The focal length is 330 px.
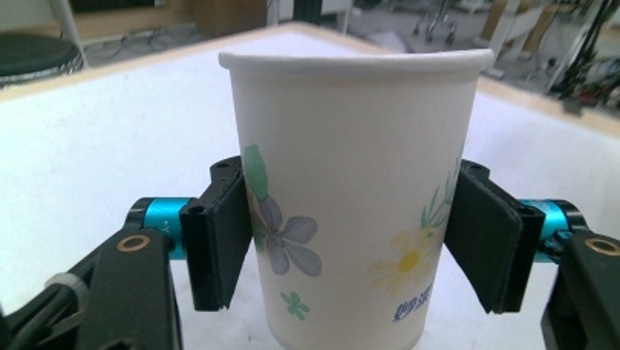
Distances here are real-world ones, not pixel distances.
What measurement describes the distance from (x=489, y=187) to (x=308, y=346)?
0.066 m

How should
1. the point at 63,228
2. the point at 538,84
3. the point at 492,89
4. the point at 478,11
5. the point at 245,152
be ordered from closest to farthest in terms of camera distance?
the point at 245,152, the point at 63,228, the point at 492,89, the point at 538,84, the point at 478,11

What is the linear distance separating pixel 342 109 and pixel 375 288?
0.046 m

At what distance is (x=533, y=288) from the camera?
0.172 meters

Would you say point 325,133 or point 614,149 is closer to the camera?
point 325,133

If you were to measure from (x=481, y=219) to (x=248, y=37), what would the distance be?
17.73 inches

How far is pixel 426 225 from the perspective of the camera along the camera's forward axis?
0.266 ft

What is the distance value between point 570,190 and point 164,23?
2.749m

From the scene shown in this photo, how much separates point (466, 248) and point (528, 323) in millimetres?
107

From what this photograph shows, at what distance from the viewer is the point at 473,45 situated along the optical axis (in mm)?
2907

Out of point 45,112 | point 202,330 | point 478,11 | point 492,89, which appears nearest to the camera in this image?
point 202,330

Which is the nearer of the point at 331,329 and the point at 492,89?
the point at 331,329

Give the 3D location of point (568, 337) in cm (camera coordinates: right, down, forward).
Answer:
(5.2, 3.3, 6.6)

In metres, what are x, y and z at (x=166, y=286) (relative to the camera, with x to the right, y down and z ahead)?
(-0.025, 0.019, 0.058)

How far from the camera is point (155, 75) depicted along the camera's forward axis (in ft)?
1.087

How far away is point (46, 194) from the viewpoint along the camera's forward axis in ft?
0.637

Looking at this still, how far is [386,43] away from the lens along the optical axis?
179.7 cm

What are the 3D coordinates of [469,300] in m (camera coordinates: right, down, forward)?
(0.080, 0.063, 0.164)

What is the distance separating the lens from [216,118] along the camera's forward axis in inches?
10.96

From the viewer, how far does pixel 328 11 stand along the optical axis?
231.1cm

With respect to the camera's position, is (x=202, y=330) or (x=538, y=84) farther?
(x=538, y=84)

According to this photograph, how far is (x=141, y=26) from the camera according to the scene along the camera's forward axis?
2.322m

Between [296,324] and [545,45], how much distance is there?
3434mm
